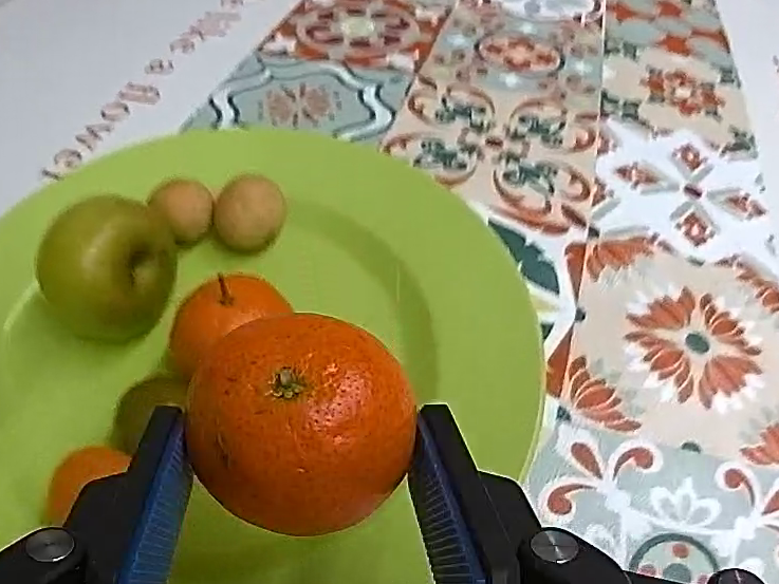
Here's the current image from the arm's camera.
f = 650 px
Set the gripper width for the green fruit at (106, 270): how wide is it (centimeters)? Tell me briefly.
Edge to edge, the green fruit at (106, 270) spans 4.7 cm.
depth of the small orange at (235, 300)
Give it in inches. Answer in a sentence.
The small orange at (235, 300) has a depth from the camera of 7.5 in.
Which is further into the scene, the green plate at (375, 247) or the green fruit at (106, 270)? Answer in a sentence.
Between the green plate at (375, 247) and the green fruit at (106, 270), the more distant from the lens is the green plate.
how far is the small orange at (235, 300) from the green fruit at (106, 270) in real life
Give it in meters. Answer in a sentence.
The Euclidean distance from the green fruit at (106, 270) to the small orange at (235, 300) measures 0.044 m.
